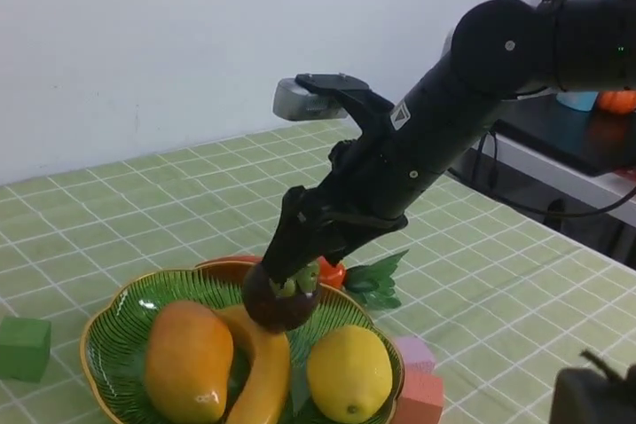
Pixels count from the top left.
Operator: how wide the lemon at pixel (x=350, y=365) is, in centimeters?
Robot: 6.3 centimeters
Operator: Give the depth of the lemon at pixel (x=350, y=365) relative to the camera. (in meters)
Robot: 0.590 meters
